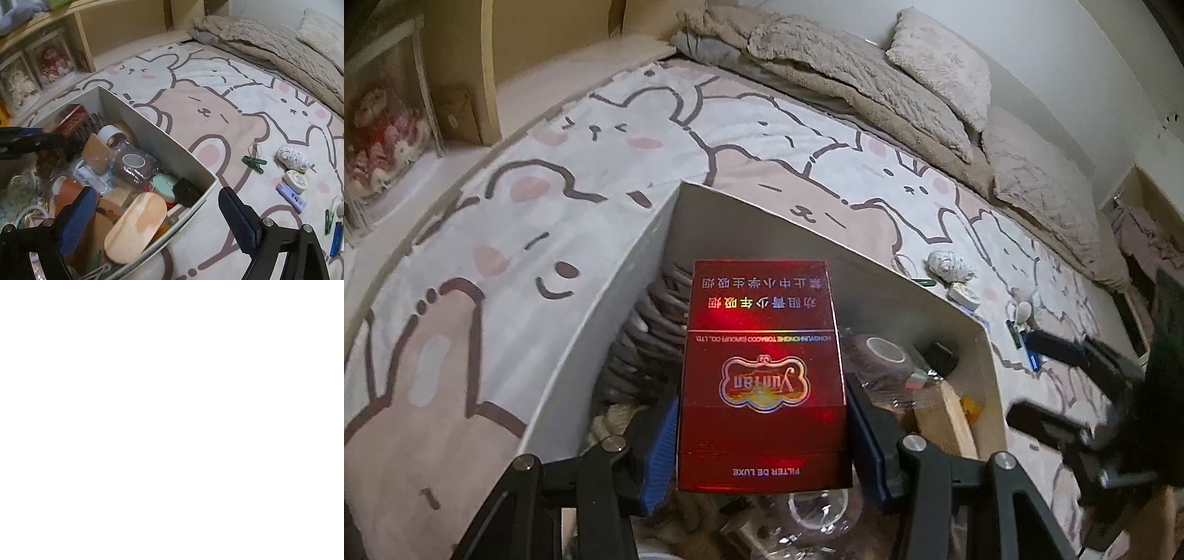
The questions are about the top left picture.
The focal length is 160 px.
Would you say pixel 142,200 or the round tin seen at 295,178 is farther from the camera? The round tin seen at 295,178 is the more distant one.
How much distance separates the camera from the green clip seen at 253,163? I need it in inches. 11.2 inches or so.
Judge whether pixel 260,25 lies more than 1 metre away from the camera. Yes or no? no
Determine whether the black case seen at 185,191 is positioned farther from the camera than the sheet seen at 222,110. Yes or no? no
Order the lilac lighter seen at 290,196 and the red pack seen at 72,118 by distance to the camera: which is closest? The red pack is nearer the lens.
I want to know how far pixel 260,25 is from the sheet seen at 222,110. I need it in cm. I'd say 54.4 centimetres.
